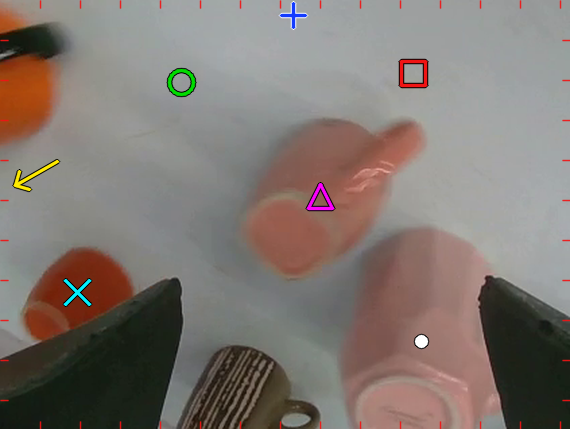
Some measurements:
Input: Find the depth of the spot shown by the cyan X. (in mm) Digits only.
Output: 370
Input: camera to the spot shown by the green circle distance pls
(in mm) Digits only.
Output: 323
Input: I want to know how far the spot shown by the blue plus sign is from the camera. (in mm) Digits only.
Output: 286
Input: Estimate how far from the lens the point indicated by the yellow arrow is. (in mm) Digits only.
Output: 397
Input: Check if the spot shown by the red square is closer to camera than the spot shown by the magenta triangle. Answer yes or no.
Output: No
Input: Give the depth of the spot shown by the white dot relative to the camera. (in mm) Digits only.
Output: 226
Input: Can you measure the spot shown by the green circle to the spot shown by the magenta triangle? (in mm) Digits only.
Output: 138
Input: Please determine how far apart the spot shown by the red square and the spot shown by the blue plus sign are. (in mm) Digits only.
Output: 72
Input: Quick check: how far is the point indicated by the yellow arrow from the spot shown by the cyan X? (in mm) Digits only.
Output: 94
